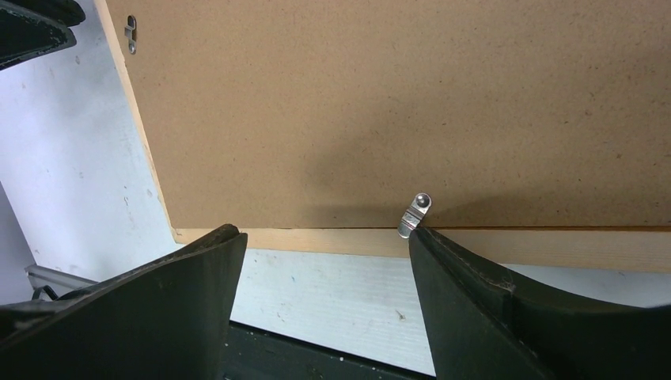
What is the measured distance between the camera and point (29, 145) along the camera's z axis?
0.418m

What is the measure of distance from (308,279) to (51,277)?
519 millimetres

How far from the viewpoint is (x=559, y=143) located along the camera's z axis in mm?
122

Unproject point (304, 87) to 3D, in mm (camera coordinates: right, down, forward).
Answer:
(-14, -50, 169)

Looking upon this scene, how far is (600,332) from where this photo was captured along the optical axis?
0.151 feet

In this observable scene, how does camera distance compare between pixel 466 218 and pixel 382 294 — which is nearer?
pixel 466 218

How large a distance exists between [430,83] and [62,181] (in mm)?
443

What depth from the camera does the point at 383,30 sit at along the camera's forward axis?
0.468 feet

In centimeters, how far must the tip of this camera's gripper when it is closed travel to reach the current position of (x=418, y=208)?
4.2

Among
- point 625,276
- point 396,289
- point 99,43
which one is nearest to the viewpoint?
point 625,276

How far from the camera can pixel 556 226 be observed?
0.418 feet

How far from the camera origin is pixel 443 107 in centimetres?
13.9

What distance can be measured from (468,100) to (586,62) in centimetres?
3.8

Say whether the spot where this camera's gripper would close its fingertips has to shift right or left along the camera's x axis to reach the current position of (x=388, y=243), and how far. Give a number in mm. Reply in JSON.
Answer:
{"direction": "right", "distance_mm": 30}

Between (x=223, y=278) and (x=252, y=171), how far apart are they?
9.0 centimetres

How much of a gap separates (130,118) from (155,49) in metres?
0.095

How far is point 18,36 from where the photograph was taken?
207 mm

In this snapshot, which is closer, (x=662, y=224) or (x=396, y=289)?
(x=662, y=224)

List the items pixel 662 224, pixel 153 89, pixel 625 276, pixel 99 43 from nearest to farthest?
pixel 662 224
pixel 625 276
pixel 153 89
pixel 99 43

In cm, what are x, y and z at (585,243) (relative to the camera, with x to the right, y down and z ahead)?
(9.0, 1.9, 12.2)

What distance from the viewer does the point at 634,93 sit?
0.351 ft

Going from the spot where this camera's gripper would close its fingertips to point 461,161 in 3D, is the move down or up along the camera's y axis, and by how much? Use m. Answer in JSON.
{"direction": "up", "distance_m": 0.030}

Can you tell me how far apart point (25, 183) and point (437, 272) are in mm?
580

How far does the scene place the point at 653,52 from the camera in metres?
0.102

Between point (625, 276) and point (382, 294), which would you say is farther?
point (382, 294)

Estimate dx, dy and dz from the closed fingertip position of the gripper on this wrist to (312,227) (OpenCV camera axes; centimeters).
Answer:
(-0.8, 0.2, 3.8)

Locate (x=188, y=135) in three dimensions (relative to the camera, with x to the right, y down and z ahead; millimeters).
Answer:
(-92, -34, 218)
